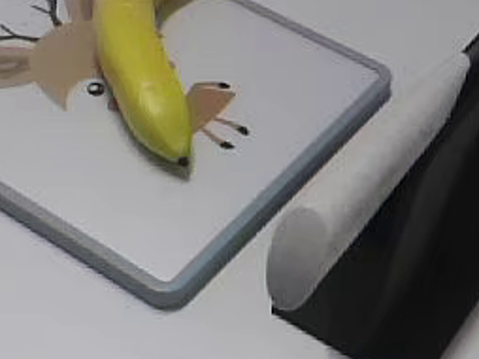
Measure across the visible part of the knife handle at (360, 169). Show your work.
Real size ≈ 2.2 cm
Endpoints: (338, 152), (389, 193)
Size in the image = sqrt((389 - 338)^2 + (193 - 152)^2) = 65 px
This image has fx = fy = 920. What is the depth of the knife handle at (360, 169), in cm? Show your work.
Depth = focal length * real size / size in the image = 920 * 2.2 / 65 = 31.1 cm
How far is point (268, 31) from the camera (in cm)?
56.3
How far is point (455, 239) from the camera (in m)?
0.45
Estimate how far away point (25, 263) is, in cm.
44.4
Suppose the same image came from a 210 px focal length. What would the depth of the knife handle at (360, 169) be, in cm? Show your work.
Depth = focal length * real size / size in the image = 210 * 2.2 / 65 = 7.1 cm
